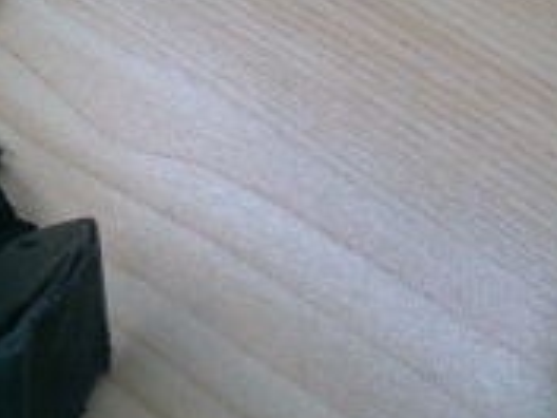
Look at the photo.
Prompt: What's the length of the vector from the surface at (181, 55) to the surface at (552, 296) (inches)?
Response: approximately 3.1 inches

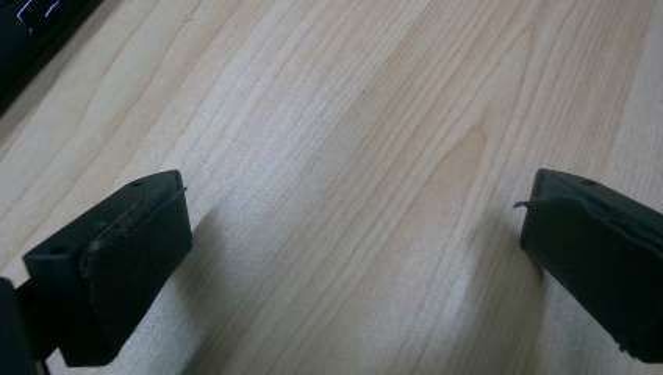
Prompt: What's the length of the vector from the surface at (227, 125) to the surface at (533, 316) (inches)?
Response: approximately 4.2 inches

